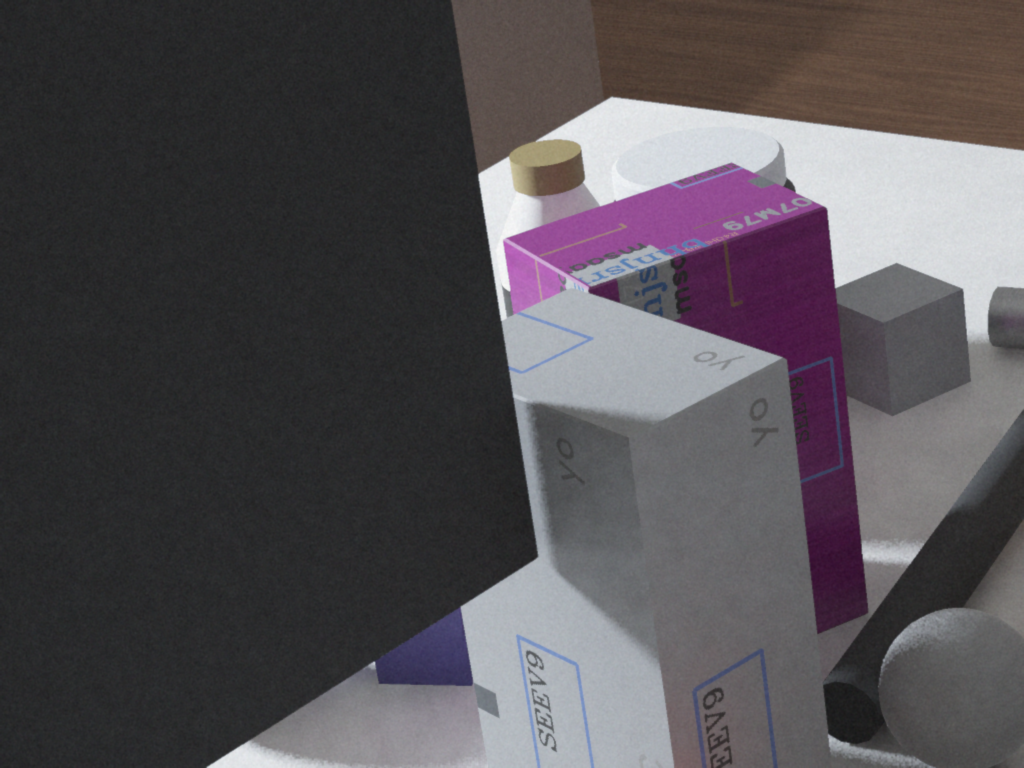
Query: Quick one: depth of the ball at x=955, y=689 (inches)? Just the number.
Result: 36
Query: Say which is more distant from the camera: the cube at x=902, y=338 or the spot at pixel x=474, y=495.
Result: cube at x=902, y=338
Query: Looking at this photo, what's the depth of the spot at pixel x=977, y=364 (inches)? Just the number.
Result: 48
Query: Give the 3D distance separating the cube at x=902, y=338 and the ball at x=955, y=689. Use inches. Just the number.
Result: 11
Query: What is the distance between the spot at pixel x=615, y=450 and the spot at pixel x=421, y=584, measured point to point (inches)? Just the number.
Result: 3
Query: Is the spot at pixel x=615, y=450 farther from the camera than the spot at pixel x=649, y=220?
Result: no
